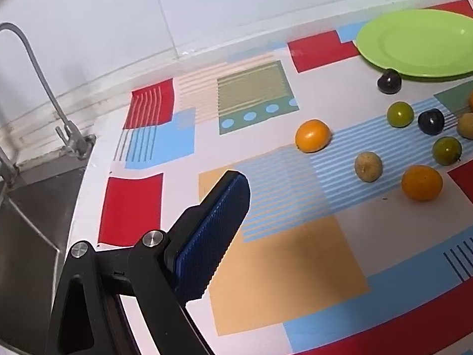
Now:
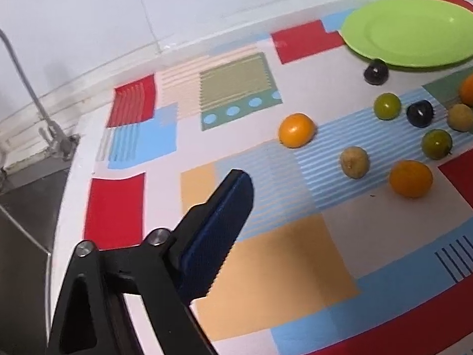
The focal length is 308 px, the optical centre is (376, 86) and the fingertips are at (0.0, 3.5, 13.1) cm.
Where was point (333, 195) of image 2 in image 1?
[347, 197]
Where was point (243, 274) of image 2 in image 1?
[258, 270]
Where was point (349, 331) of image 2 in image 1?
[359, 326]
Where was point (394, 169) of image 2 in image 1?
[405, 173]
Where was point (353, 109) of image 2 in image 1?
[367, 116]
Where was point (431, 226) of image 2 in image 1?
[440, 228]
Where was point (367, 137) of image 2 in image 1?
[380, 143]
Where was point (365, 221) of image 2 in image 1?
[377, 223]
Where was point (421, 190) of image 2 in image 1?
[431, 194]
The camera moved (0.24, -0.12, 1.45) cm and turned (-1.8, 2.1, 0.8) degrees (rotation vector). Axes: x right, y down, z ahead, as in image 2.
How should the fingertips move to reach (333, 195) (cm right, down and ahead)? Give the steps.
Match in image 1: (347, 197)
Lens distortion: small
Corrected for the turn = (347, 197) rotated by (1.8, -2.1, -0.8) degrees = (337, 187)
Shift in y = 187 - 195 = -8 px, too small to triangulate
Depth ~ 24.9 cm
Right of the camera ~ -3.6 cm
Down from the camera ~ 9.3 cm
From the fingertips = (right, down, depth) - fingertips = (-3.6, 9.3, 24.9) - (0.0, 3.5, 13.1) = (-3.6, 5.8, 11.8) cm
Would the fingertips close on that exact spot? no
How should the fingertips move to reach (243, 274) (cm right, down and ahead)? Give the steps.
Match in image 1: (258, 270)
Lens distortion: too large to triangulate
Depth ~ 18.7 cm
Right of the camera ~ -10.1 cm
Down from the camera ~ 14.3 cm
From the fingertips = (right, down, depth) - fingertips = (-10.1, 14.3, 18.7) - (0.0, 3.5, 13.1) = (-10.1, 10.8, 5.6) cm
Would the fingertips close on that exact spot? no
